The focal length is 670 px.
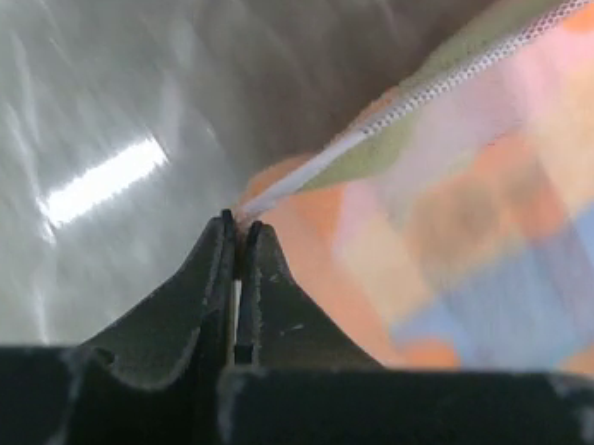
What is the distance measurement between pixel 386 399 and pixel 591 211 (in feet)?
0.832

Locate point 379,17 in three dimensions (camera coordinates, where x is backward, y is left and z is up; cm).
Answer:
(-21.1, -2.6, 6.6)

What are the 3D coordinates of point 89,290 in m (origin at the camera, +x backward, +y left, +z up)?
(-0.236, 0.073, -0.024)

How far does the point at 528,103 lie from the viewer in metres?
0.235

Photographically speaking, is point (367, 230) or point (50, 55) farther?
point (367, 230)

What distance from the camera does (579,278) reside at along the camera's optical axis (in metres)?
0.278

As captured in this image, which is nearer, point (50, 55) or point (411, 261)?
point (50, 55)

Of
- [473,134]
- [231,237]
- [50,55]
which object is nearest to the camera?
[231,237]

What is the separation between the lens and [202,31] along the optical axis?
0.201 meters

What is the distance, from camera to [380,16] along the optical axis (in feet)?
0.693

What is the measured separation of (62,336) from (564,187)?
0.633 feet

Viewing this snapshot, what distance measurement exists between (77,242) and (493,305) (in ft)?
0.536

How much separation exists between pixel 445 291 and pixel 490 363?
45mm

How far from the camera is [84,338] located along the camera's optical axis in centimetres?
24.5

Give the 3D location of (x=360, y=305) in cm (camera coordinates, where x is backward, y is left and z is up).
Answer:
(-26.4, -2.4, -3.1)

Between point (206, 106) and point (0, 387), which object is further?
point (206, 106)

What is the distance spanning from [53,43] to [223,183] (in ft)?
0.233

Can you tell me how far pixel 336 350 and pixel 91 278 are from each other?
169 millimetres

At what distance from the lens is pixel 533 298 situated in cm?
27.8

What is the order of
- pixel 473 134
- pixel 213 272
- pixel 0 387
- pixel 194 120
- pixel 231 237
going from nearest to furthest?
pixel 0 387, pixel 213 272, pixel 231 237, pixel 194 120, pixel 473 134

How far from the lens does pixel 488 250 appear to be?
262mm

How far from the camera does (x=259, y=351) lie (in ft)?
0.264

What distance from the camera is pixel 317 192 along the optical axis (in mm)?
235
